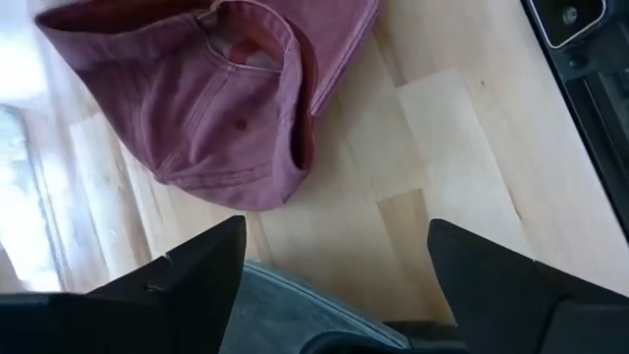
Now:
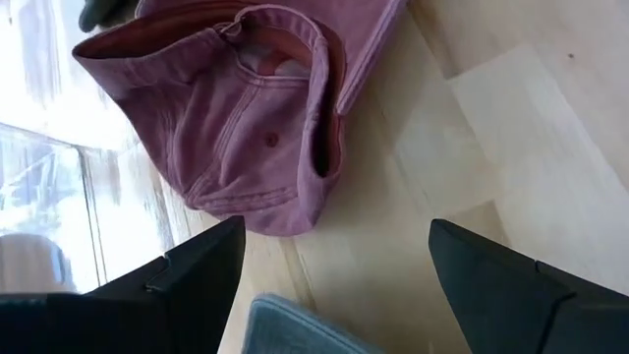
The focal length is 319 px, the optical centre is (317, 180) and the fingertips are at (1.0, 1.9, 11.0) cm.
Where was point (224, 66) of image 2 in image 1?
[193, 47]
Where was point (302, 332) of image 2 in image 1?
[271, 288]
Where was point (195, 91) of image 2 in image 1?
[162, 69]
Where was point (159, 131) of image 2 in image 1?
[123, 104]
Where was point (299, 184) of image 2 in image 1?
[275, 171]
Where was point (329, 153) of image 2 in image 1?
[304, 149]
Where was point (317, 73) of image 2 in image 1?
[290, 73]
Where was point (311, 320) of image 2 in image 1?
[282, 278]
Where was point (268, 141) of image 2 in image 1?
[237, 124]
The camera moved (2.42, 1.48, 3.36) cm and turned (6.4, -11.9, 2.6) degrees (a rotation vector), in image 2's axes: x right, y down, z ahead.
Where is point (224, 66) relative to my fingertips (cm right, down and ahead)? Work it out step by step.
Same point in image 1: (193, 47)
Lens distortion: small
Corrected for the turn = (193, 47) rotated by (-6.4, 11.9, -2.6) degrees = (263, 97)
Shift in x = 263 - 224 = 39 px
Pixels from centre = 263 - 317 = -54 px
Depth = (focal length * move right - pixels from centre * move ahead) / shift = (319 * 2.42 - (-54) * 3.36) / 39 = (771.98 - (-181.44)) / 39 = 953.42 / 39 = 24.4 cm
Right of the camera = (x - centre x) * depth / focal length = (224 - 317) * 24.4 / 319 = -7.1 cm
Down from the camera = (y - centre y) * depth / focal length = (66 - 180) * 24.4 / 319 = -8.7 cm
From the fingertips = (right, down, depth) - fingertips = (-7.1, -8.7, 24.4) - (1.0, 1.9, 11.0) = (-8.1, -10.6, 13.4) cm
Between the fingers? no
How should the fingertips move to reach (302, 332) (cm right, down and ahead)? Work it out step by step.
Same point in image 1: (271, 288)
Lens distortion: small
Corrected for the turn = (271, 288) rotated by (-6.4, 11.9, -2.6) degrees = (343, 329)
Shift in x = 343 - 302 = 41 px
Pixels from centre = 343 - 317 = 26 px
Depth = (focal length * move right - pixels from centre * move ahead) / shift = (319 * 2.42 - 26 * 3.36) / 41 = (771.98 - 87.36) / 41 = 684.62 / 41 = 16.7 cm
Right of the camera = (x - centre x) * depth / focal length = (302 - 317) * 16.7 / 319 = -0.8 cm
Down from the camera = (y - centre y) * depth / focal length = (332 - 180) * 16.7 / 319 = 8.0 cm
From the fingertips = (right, down, depth) - fingertips = (-0.8, 8.0, 16.7) - (1.0, 1.9, 11.0) = (-1.8, 6.1, 5.7) cm
Between the fingers? no
